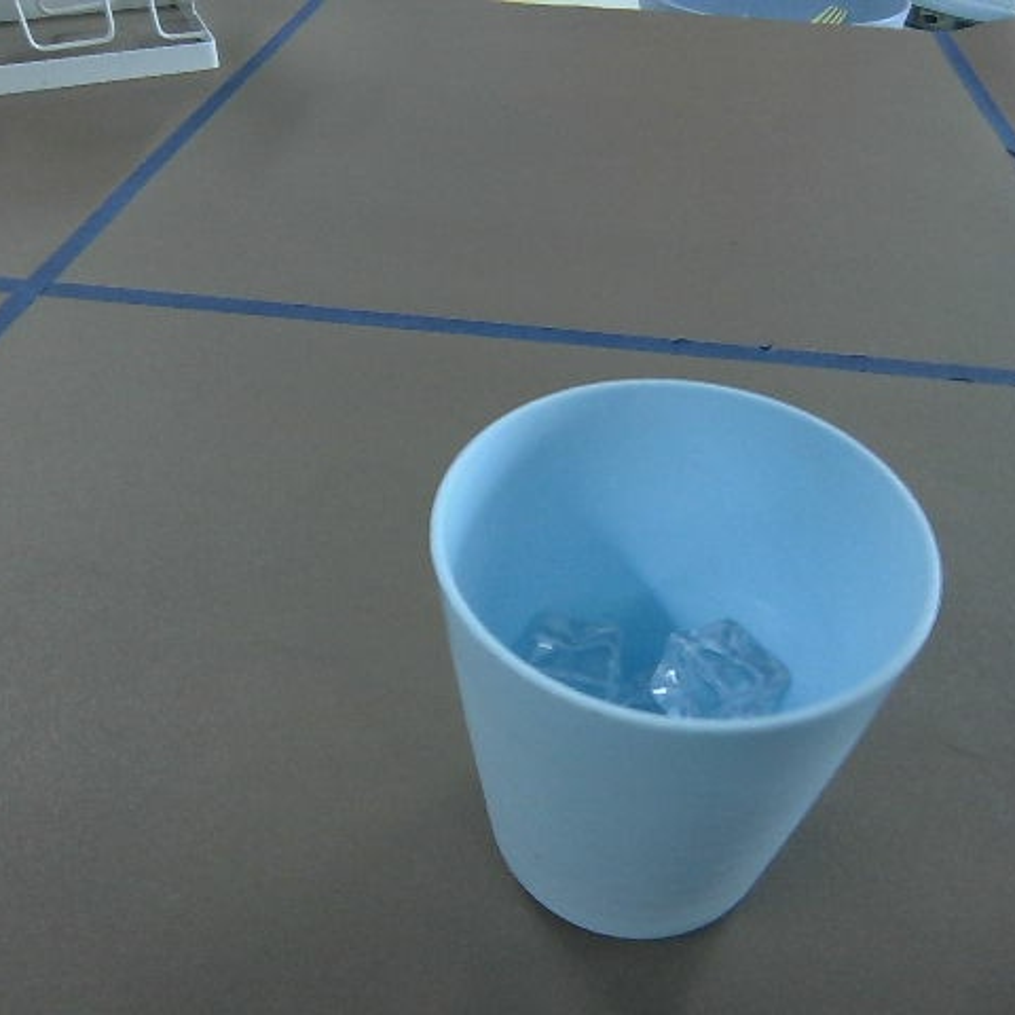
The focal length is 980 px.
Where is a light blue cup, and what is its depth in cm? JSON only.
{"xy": [660, 506], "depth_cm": 19.2}
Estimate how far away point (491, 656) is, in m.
0.133
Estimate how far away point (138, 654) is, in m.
0.239
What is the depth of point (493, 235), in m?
0.406
